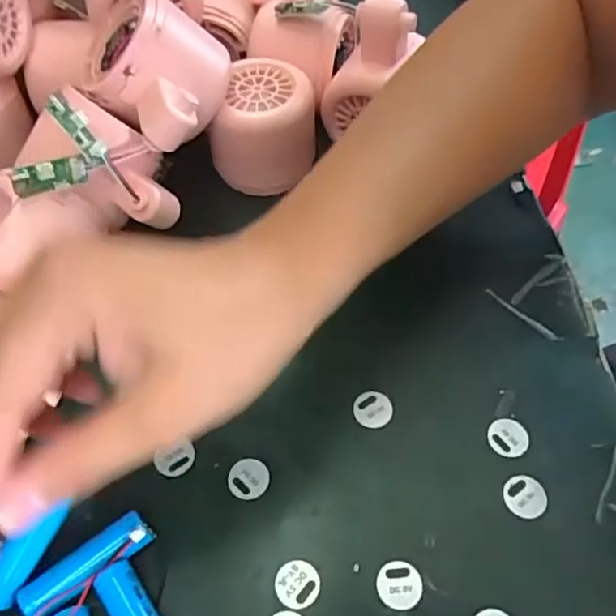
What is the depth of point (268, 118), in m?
0.30
